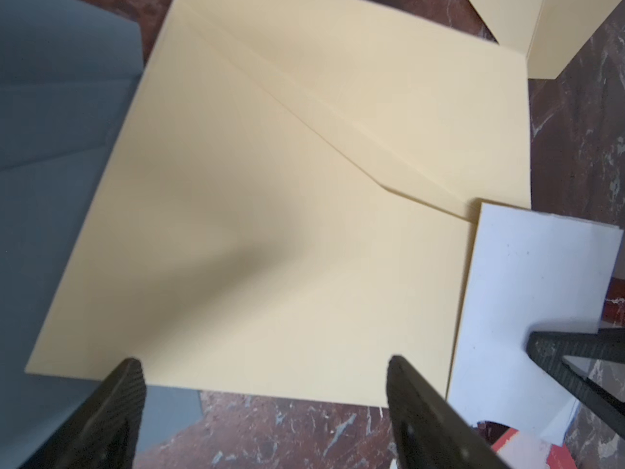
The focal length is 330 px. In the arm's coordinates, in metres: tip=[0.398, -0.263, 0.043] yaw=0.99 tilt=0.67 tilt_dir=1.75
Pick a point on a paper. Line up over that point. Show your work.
Paper: pixel (544, 259)
Spot straight below the gripper: (230, 337)
Gap right in the picture ≈ 0.183 m
Gap up in the picture ≈ 0.009 m
Picture right, in the arm's axes = (cos(yaw), sin(yaw)) = (cos(0.99), sin(0.99)) = (0.549, 0.836)
Picture up, in the arm's axes = (-sin(yaw), cos(yaw)) = (-0.836, 0.549)
Move = gap right * picture right + gap up * picture up = 0.183 * (0.549, 0.836) + 0.009 * (-0.836, 0.549) = (0.093, 0.158) m
Goal = tip + move = (0.398, -0.263) + (0.093, 0.158) = (0.491, -0.105) m
Distance to move = sqrt(0.093^2 + 0.158^2) = 0.183 m
Already lined up (within 0.02 m)? 0.183 >= 0.02, so no
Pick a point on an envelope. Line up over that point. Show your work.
Envelope: pixel (269, 259)
Spot straight below the gripper: (230, 337)
Gap right in the picture ≈ 0.015 m
Gap up in the picture ≈ 0.024 m
Picture right, in the arm's axes = (cos(yaw), sin(yaw)) = (cos(0.99), sin(0.99)) = (0.549, 0.836)
Picture up, in the arm's axes = (-sin(yaw), cos(yaw)) = (-0.836, 0.549)
Move = gap right * picture right + gap up * picture up = 0.015 * (0.549, 0.836) + 0.024 * (-0.836, 0.549) = (-0.012, 0.026) m
Goal = tip + move = (0.398, -0.263) + (-0.012, 0.026) = (0.386, -0.237) m
Distance to move = sqrt((-0.012)^2 + 0.026^2) = 0.029 m
Already lined up (within 0.02 m)? 0.029 >= 0.02, so no
